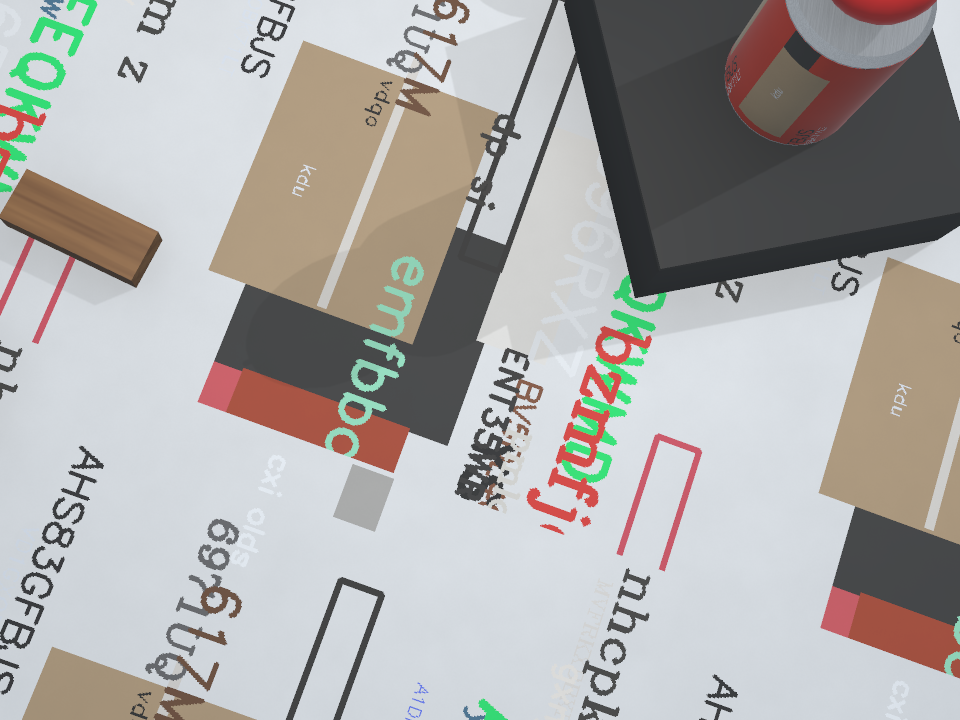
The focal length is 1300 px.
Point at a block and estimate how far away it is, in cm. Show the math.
Location: (81, 228)
Edge pixels: (12, 195), (150, 261)
Span in the image = √((150 − 12)² + (261 − 195)²) = 153 px
Real span ≈ 8.3 cm
Distance = focal length × real span ÷ span in the image = 1300 × 8.3 ÷ 153 = 70.5 cm
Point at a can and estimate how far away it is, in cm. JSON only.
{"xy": [813, 66], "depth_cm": 61.9}
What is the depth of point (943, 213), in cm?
71.1
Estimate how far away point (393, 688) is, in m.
0.697
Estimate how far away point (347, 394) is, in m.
0.724
